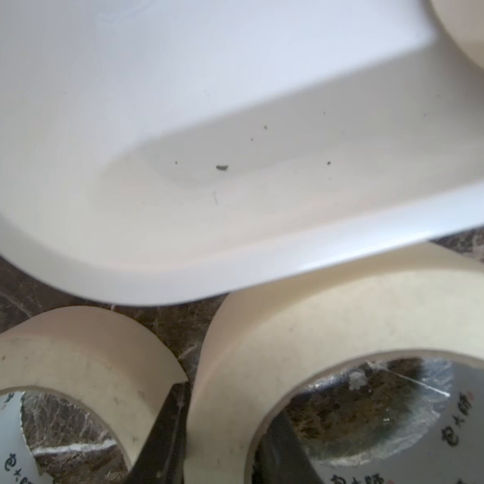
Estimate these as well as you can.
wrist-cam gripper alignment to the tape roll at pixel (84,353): 5.0 cm left, 0.9 cm up
